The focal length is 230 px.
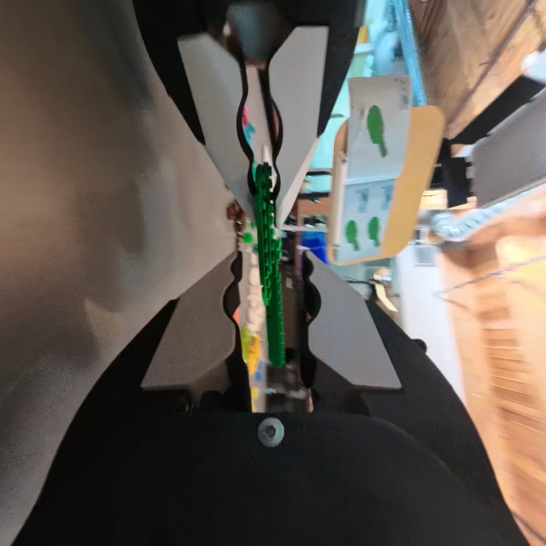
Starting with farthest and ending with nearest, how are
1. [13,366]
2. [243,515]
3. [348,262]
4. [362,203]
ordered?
1. [348,262]
2. [362,203]
3. [13,366]
4. [243,515]

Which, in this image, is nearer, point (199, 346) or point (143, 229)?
point (199, 346)

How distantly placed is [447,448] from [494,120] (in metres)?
0.92

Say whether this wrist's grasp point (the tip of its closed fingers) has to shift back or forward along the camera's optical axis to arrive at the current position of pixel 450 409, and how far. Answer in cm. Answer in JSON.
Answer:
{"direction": "back", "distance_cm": 9.6}

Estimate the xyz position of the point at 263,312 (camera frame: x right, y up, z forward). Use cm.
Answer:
(-1.8, -7.5, 43.7)

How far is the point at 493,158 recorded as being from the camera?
661mm

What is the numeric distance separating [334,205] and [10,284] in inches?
20.28

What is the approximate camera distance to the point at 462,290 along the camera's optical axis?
3.64 meters

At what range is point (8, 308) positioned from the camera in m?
0.07

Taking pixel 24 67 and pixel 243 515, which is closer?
pixel 243 515

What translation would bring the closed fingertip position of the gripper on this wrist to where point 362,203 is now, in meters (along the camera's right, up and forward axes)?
(0.205, 0.146, 0.371)

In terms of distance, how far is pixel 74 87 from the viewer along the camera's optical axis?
91mm

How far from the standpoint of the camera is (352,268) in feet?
13.75

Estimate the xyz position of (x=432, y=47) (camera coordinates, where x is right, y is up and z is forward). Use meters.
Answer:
(3.118, 4.411, 4.489)

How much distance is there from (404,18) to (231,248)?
6.72 m

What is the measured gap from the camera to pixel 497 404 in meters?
3.15

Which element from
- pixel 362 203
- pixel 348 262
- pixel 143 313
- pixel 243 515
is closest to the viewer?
pixel 243 515

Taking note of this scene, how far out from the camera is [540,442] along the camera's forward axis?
258.4 centimetres

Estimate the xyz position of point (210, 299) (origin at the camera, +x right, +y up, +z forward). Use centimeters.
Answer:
(-2.6, -1.1, 9.3)

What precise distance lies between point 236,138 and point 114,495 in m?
0.14

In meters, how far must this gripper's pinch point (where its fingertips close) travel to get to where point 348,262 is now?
0.50

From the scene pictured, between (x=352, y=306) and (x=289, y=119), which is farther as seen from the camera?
(x=289, y=119)

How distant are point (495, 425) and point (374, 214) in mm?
4427

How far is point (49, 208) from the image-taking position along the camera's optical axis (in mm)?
81

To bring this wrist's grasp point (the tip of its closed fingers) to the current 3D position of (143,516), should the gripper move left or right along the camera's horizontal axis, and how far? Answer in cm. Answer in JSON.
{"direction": "left", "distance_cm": 2.2}

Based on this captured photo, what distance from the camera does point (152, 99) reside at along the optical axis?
137mm

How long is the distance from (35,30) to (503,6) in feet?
18.44
